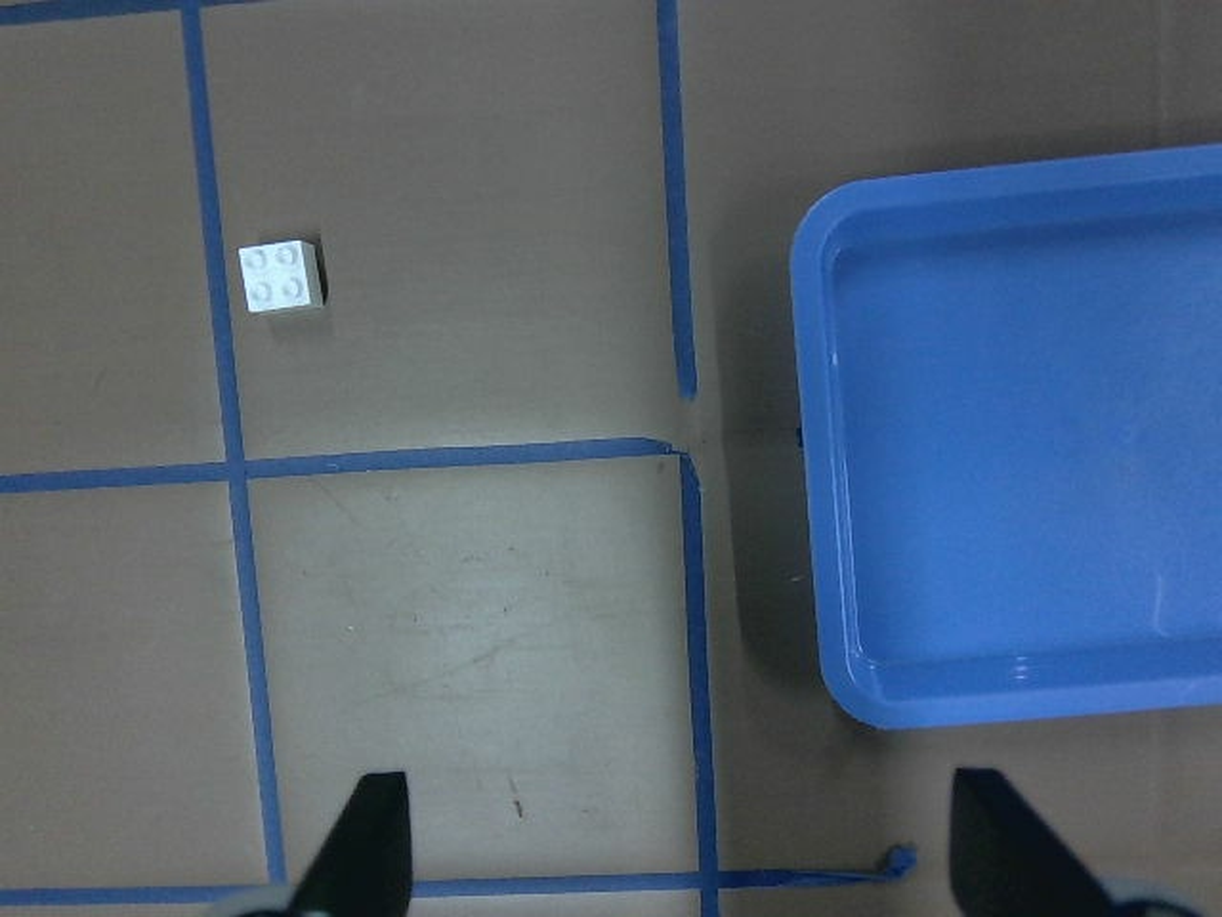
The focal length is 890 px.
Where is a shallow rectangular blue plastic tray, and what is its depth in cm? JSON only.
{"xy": [1012, 323], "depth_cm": 44.5}
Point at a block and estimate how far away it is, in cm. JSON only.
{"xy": [281, 268], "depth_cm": 44.3}
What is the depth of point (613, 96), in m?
0.444
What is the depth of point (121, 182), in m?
0.459
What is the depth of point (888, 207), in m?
0.413
